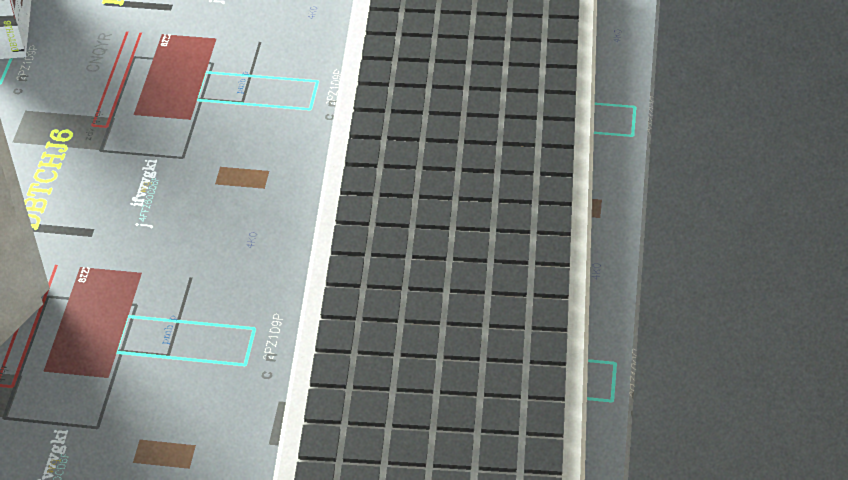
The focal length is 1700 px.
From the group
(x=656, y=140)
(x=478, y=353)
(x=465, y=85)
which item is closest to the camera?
(x=478, y=353)

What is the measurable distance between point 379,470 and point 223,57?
0.941ft

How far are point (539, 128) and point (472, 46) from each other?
0.069 m

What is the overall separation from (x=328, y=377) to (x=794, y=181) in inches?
47.32

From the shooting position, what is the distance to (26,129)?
868mm

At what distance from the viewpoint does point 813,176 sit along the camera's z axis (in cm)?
185.4

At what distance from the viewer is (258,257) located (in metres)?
0.809

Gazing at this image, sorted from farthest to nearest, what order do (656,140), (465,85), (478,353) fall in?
(656,140) → (465,85) → (478,353)

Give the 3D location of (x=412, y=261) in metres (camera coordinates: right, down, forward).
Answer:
(-0.005, 0.010, 0.783)

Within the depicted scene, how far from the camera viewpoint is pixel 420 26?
35.00 inches

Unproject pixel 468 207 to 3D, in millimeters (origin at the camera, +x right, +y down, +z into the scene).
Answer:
(21, -15, 804)

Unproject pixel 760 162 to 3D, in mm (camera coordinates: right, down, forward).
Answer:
(370, -85, 1869)

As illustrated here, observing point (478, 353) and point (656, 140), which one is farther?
point (656, 140)

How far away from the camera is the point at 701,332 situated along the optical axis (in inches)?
67.53

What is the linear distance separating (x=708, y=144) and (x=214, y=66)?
108.0cm

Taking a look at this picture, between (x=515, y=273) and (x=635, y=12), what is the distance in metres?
0.211

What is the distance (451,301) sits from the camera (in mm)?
767

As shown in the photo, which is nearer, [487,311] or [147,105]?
[487,311]

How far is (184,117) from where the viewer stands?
34.33 inches

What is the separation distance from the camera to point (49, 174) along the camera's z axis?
847mm

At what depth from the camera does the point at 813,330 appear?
1.714m

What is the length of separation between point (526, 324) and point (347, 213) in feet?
0.345

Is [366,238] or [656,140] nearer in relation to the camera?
[366,238]
